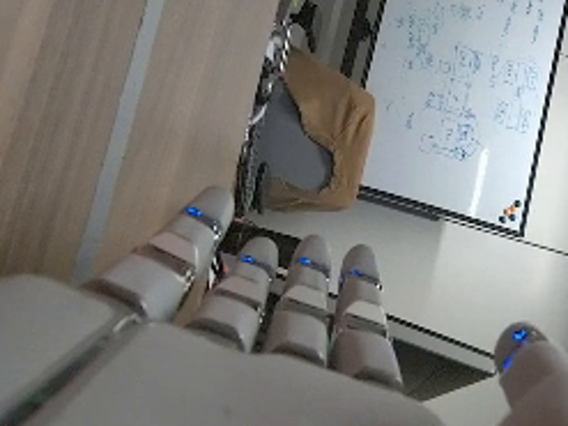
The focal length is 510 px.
Input: Of the point at (357,213) and the point at (139,219), which lies nearer to the camera?
Output: point at (139,219)
Input: depth from camera for the point at (463,1)
I need it in metres. Just the number.
Output: 2.05
Input: Tell me the distance from the viewpoint to the point at (49,24). I need it in metres. Just the number.
Output: 0.20
Input: Out of the point at (320,203) and the point at (134,31), which one is the farther away?
Output: point at (320,203)
Input: depth of the point at (258,162)
I need it in metres. Just the number.
Output: 1.77
